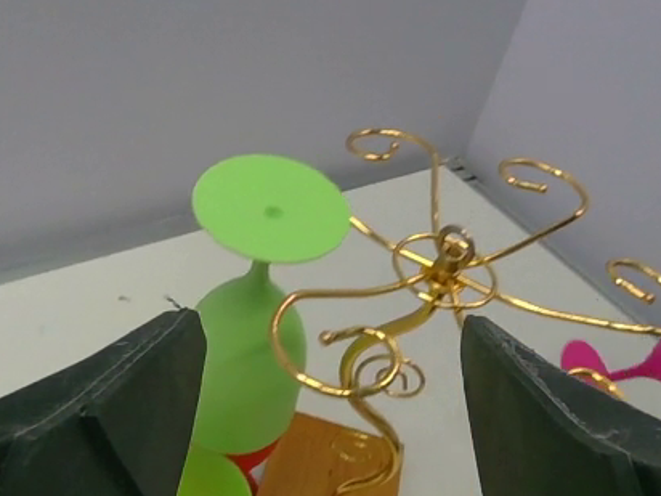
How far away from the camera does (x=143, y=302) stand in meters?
0.693

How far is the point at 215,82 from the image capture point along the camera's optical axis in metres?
0.716

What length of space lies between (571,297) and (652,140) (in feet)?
0.781

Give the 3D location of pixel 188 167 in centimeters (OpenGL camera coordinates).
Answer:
(-17.4, 9.8, -77.8)

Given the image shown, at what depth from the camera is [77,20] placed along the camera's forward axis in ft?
1.891

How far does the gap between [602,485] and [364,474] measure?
53.8 centimetres

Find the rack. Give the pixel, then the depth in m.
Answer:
(438, 265), 0.326 m

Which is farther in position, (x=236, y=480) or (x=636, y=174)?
(x=636, y=174)

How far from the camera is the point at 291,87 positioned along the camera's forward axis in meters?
0.785

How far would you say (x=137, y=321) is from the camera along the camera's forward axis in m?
0.672

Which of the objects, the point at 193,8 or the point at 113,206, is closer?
the point at 193,8

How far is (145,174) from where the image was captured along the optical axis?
0.745 metres

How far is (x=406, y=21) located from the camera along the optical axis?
0.823 metres

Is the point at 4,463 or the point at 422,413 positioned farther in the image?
the point at 422,413

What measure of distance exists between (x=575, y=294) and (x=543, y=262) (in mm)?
68

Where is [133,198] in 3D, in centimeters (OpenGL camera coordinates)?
(-23.5, 6.0, -76.0)

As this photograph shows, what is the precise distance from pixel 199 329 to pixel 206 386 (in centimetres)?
21.7

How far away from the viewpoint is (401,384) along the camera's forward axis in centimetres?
67.9
